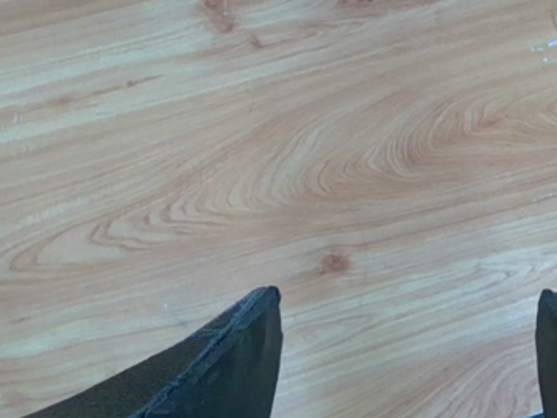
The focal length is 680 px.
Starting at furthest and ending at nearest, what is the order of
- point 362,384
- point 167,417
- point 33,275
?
point 33,275 > point 362,384 > point 167,417

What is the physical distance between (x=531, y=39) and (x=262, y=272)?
8.71 inches

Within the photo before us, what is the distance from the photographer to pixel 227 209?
397 mm

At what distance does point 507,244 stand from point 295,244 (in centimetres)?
12.4

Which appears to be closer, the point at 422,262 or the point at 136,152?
the point at 422,262

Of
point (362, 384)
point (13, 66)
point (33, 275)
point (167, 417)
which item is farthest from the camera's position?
point (13, 66)

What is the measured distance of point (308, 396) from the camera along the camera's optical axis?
0.370 metres

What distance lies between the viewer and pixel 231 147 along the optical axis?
40.4cm

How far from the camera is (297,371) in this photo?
374 mm

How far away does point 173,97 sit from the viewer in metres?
0.413

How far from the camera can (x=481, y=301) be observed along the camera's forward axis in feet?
1.228

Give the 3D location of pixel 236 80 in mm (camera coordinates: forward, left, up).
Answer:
(413, 23, 76)

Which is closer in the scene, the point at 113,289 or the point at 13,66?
the point at 113,289

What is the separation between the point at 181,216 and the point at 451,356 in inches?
6.77

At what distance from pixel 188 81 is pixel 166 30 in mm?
35

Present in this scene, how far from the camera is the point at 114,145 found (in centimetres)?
40.9

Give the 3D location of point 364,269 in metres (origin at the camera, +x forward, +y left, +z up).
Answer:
(0.383, -0.050, -0.034)

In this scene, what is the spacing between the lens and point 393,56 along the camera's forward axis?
41.1 cm

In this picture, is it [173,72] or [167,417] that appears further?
[173,72]

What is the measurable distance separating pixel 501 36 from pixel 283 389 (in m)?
0.252

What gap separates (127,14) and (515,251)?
27.0 centimetres

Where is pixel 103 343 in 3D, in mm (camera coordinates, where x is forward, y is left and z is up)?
(385, 91, -73)

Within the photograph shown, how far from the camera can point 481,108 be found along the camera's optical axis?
0.400m
